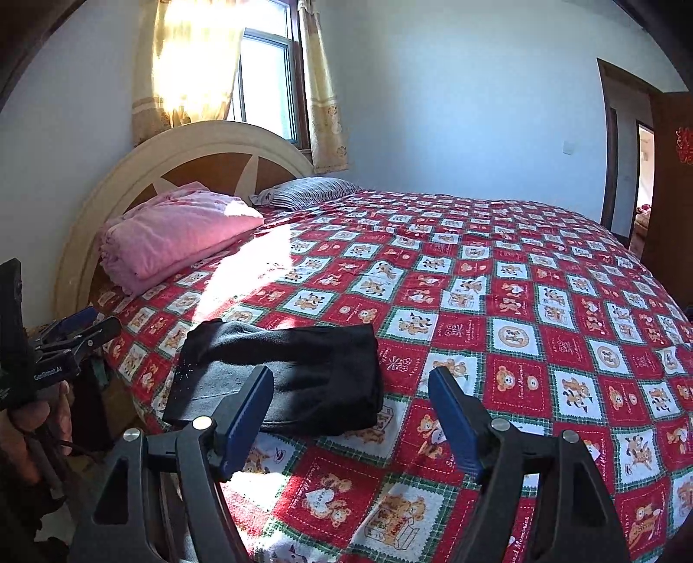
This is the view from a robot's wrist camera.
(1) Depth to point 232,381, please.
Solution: about 11.8 inches
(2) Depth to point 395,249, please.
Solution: about 26.7 inches
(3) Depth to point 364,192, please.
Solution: about 60.4 inches
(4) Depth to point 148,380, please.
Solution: about 14.1 inches
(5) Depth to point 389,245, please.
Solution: about 27.5 inches
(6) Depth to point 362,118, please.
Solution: about 81.2 inches
